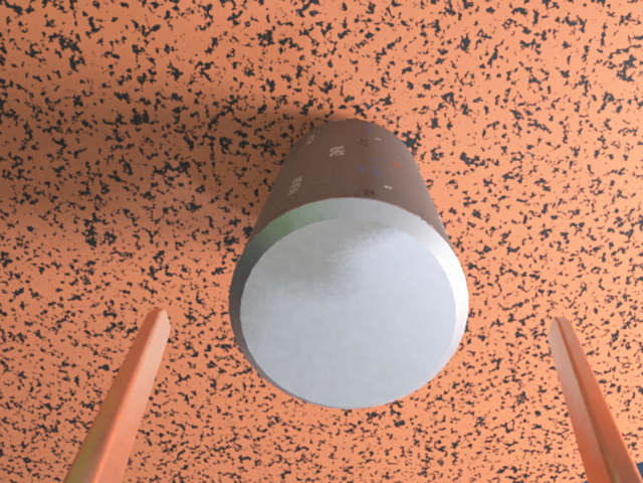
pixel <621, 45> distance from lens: 231 millimetres
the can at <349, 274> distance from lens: 143 millimetres
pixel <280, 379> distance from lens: 157 millimetres
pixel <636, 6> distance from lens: 224 millimetres
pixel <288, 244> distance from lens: 141 millimetres
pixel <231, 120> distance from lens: 252 millimetres
